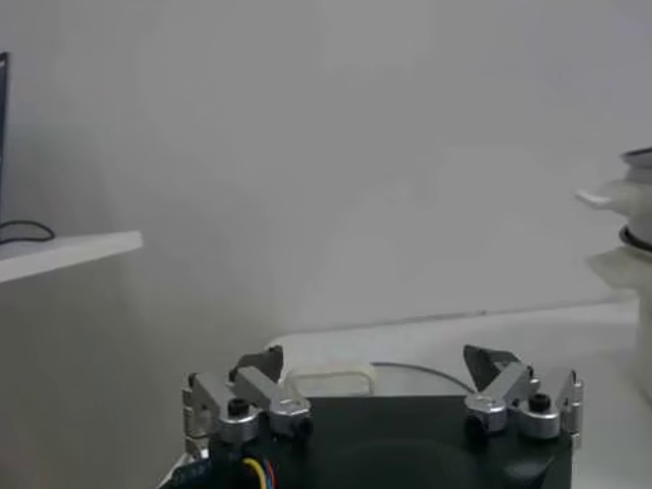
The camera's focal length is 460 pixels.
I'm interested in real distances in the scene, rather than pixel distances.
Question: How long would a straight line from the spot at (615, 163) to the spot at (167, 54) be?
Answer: 662 mm

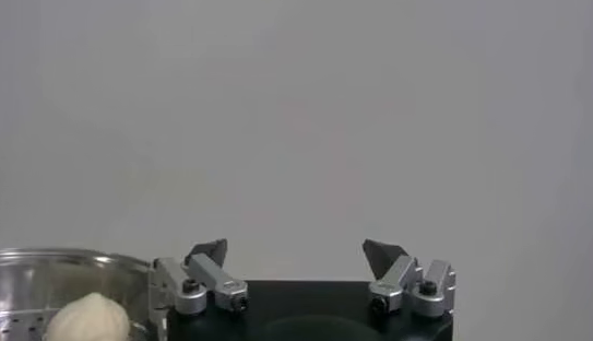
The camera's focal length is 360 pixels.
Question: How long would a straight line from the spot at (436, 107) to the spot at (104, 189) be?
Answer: 459 mm

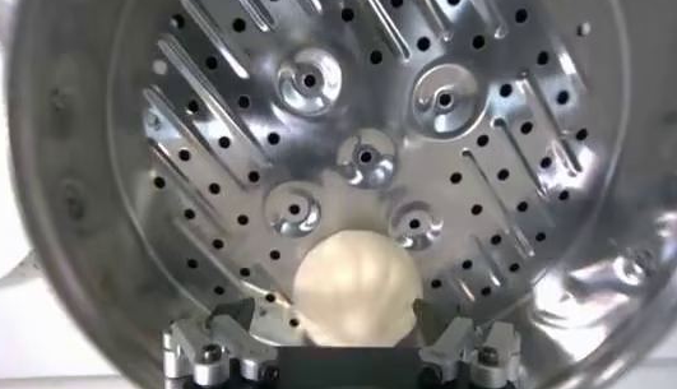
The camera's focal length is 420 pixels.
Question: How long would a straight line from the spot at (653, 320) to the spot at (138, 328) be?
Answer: 251 mm

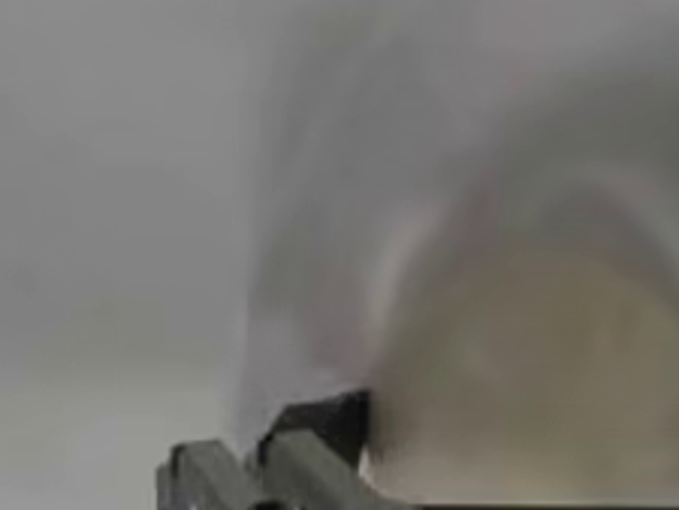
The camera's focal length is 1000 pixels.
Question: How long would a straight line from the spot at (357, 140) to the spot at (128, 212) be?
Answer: 66 mm

